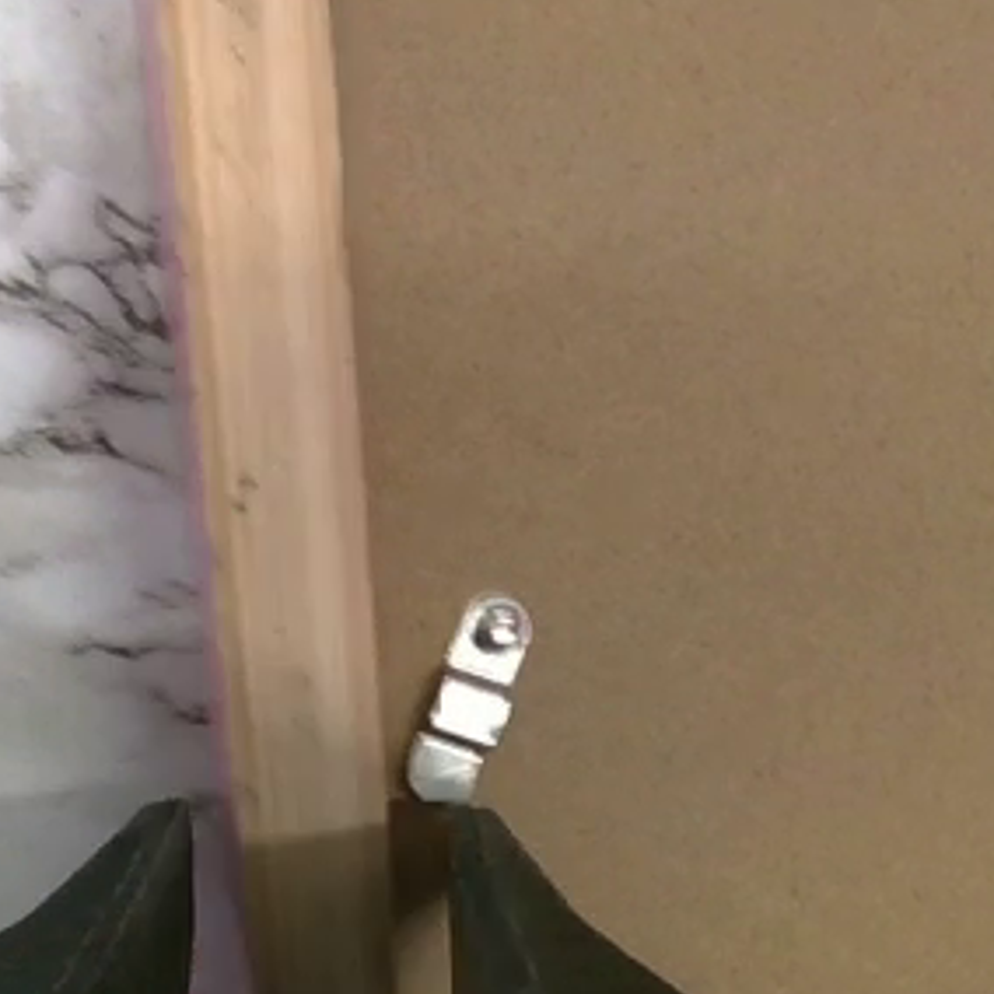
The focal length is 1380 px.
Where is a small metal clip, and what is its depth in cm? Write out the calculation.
Position in the image: (470, 701)
Edges: (433, 804), (510, 598)
Size in the image = sqrt((510 - 433)^2 + (804 - 598)^2) = 220 px
Real size: about 2.5 cm
Depth = focal length * real size / size in the image = 1380 * 2.5 / 220 = 15.7 cm
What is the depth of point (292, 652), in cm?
14.1
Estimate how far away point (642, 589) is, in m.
0.156
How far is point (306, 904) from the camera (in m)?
0.148
